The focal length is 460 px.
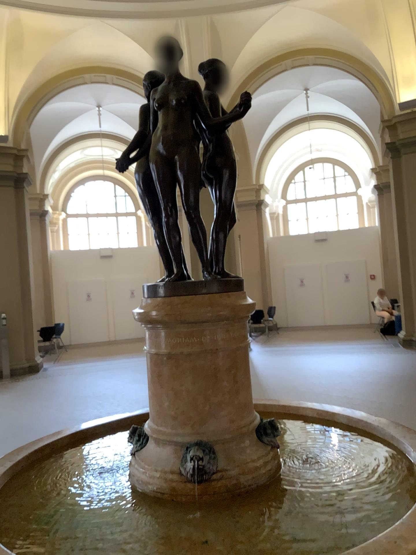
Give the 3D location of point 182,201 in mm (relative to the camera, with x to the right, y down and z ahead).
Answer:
(-107, -296, 1849)

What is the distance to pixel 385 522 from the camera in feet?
4.77

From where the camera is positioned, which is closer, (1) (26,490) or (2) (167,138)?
(2) (167,138)

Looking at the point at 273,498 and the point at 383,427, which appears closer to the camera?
the point at 273,498

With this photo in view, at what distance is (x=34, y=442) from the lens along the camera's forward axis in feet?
7.63

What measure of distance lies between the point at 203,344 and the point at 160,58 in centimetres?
117

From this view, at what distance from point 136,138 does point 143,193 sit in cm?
25

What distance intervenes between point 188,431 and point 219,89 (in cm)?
148

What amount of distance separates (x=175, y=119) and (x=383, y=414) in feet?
9.48

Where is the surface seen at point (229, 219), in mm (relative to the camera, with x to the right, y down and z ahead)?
(94, -256, 2086)

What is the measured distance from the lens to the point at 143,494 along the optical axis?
180 centimetres

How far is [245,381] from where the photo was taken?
1.91m

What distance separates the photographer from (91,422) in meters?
2.65

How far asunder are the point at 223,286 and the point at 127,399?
10.9 feet

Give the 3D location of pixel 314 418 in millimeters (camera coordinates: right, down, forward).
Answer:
(580, 785, 2557)

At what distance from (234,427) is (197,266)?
66 cm

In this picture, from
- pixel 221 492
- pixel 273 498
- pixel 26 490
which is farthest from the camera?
pixel 26 490

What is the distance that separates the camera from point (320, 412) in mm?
2568

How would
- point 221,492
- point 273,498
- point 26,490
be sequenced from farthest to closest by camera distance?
point 26,490 > point 273,498 > point 221,492

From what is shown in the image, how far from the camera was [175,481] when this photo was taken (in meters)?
1.73

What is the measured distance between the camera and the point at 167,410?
72.2 inches

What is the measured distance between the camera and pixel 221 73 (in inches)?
82.1
